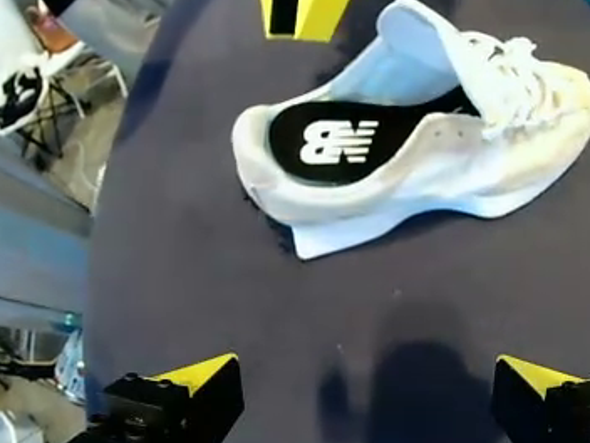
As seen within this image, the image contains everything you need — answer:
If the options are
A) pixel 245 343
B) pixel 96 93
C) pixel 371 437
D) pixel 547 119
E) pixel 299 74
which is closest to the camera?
pixel 547 119

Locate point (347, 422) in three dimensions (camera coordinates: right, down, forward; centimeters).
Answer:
(3.4, 15.1, 23.4)

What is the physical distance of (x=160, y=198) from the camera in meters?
0.363

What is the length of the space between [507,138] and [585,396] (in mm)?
176

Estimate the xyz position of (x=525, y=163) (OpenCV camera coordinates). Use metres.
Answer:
(0.150, -0.040, 0.195)

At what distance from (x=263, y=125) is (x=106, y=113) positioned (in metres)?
2.025

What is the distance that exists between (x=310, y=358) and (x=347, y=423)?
0.193 feet

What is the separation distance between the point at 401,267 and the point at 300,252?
0.260 ft

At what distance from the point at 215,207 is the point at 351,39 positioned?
22.8 centimetres

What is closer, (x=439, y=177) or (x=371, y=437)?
(x=439, y=177)

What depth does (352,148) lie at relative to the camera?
0.734 ft

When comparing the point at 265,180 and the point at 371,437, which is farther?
the point at 371,437

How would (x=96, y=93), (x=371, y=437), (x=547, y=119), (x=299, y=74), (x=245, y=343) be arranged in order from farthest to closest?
(x=96, y=93) > (x=299, y=74) > (x=245, y=343) > (x=371, y=437) > (x=547, y=119)

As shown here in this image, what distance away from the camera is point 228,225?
0.321 m

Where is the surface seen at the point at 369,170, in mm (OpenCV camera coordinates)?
(47, -33, 219)

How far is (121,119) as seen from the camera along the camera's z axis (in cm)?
44.3

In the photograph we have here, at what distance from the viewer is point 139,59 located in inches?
42.81

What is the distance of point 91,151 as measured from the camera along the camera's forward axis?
5.669 feet

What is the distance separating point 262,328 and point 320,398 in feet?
0.243

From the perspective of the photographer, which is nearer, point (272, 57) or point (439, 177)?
point (439, 177)

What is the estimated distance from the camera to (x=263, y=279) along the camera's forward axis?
0.961ft

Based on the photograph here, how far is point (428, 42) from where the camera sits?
0.176m

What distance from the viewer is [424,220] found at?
261 millimetres
